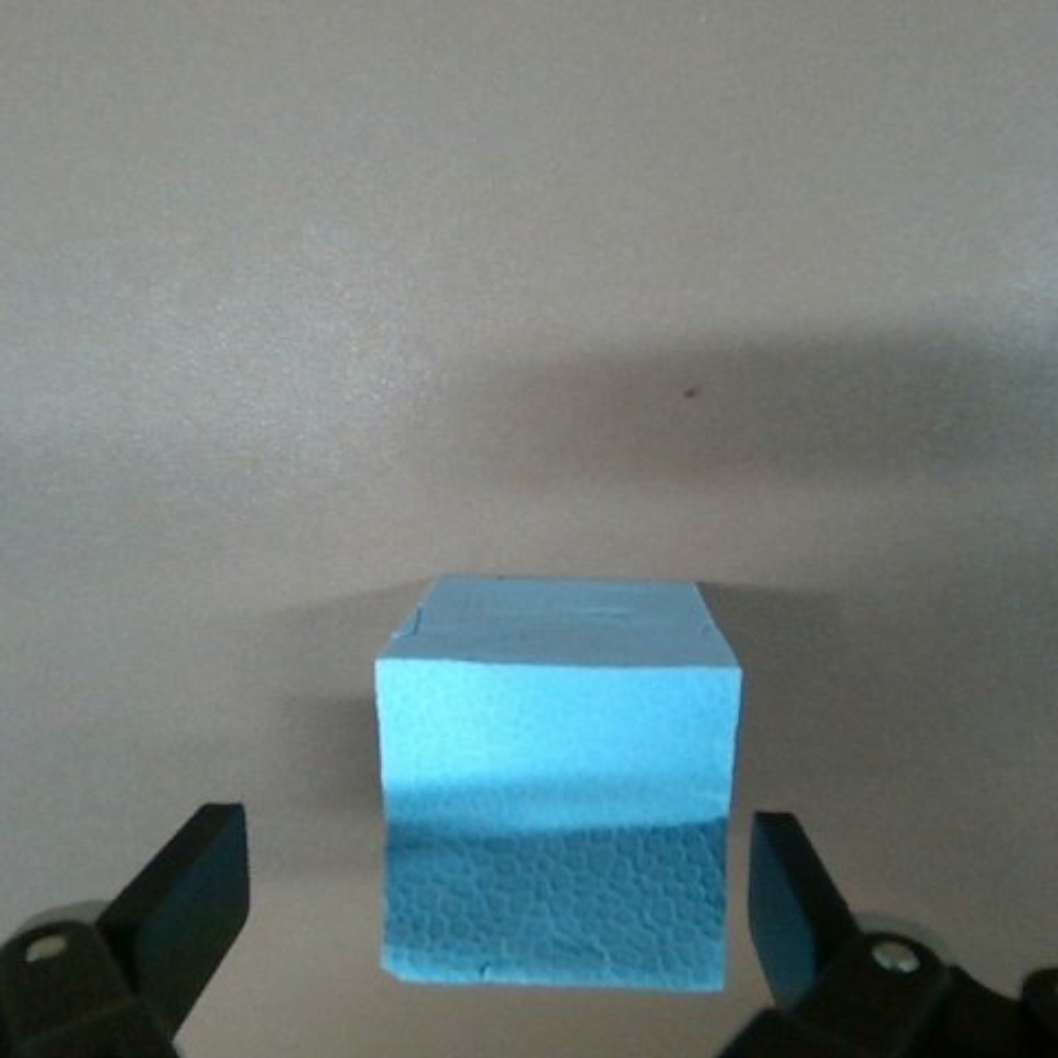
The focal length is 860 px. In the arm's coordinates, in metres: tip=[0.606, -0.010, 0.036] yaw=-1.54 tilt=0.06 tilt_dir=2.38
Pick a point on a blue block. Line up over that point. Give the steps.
Blue block: pixel (558, 715)
Where the gripper would land: (499, 861)
Gap right in the image: about 0.013 m
Gap up in the image: about 0.039 m
Image right, in the arm's axes = (cos(yaw), sin(yaw)) = (cos(-1.54), sin(-1.54)) = (0.031, -1.000)
Image up, in the arm's axes = (-sin(yaw), cos(yaw)) = (1.000, 0.031)
Move = gap right * image right + gap up * image up = 0.013 * (0.031, -1.000) + 0.039 * (1.000, 0.031) = (0.039, -0.012) m
New position = tip + move = (0.606, -0.010) + (0.039, -0.012) = (0.645, -0.022) m
Length of the move = sqrt(0.039^2 + (-0.012)^2) = 0.041 m
Lined up already (within 0.02 m)? 0.041 >= 0.02, so no
